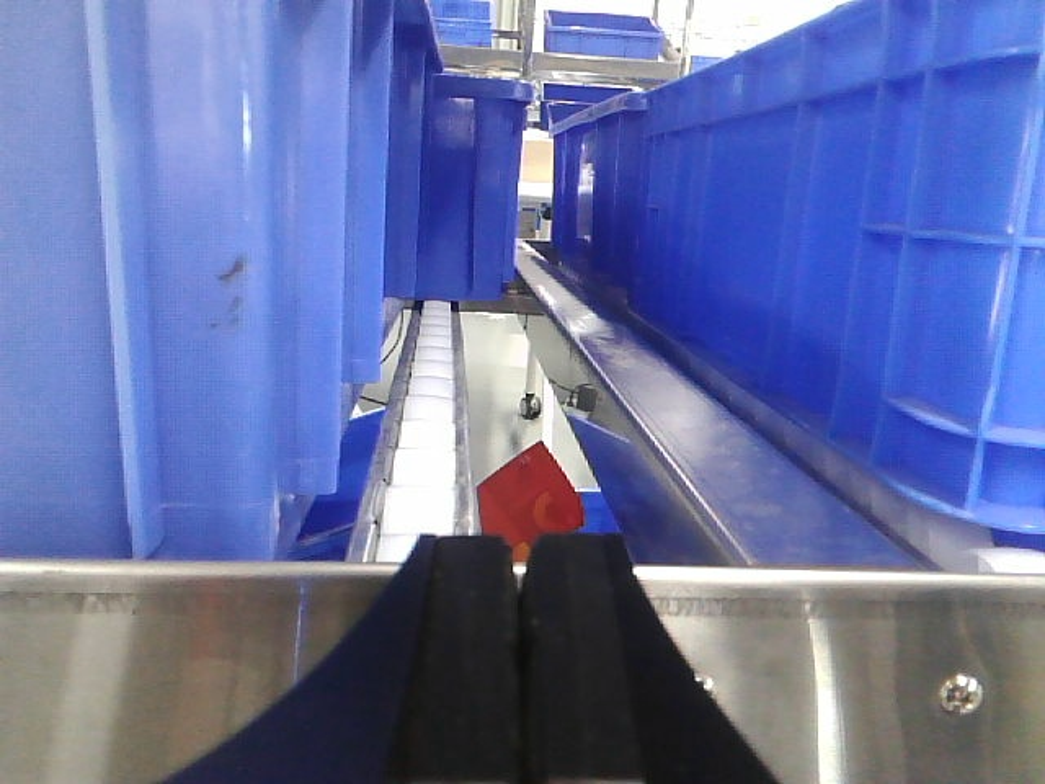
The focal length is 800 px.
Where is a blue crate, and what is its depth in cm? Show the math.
Pixel: (474, 115)
Edges: (458, 299), (482, 79)
Size in pixels = sqrt((482 - 458)^2 + (299 - 79)^2) = 221 px
Real size: about 17.4 cm
Distance from the camera = focal length * real size / size in pixels = 800 * 17.4 / 221 = 63.0 cm
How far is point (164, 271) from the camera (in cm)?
18.3
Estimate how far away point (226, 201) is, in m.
0.18
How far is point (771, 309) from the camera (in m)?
0.38
